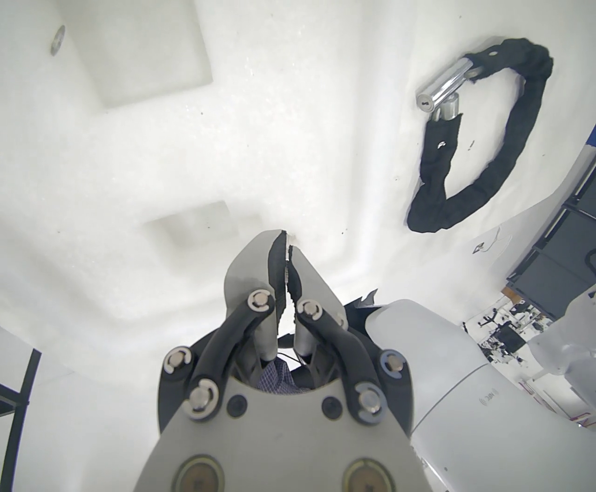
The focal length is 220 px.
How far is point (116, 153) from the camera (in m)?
0.119
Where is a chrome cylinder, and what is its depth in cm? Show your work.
Position in the image: (448, 82)
Endpoints: (419, 108), (470, 60)
Size in pixels = sqrt((470 - 419)**2 + (108 - 60)**2) = 70 px
Actual size ~ 5.3 cm
Depth = focal length * actual size / size in pixels = 220 * 5.3 / 70 = 16.7 cm
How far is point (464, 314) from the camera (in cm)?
390.0
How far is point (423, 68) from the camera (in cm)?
16.5
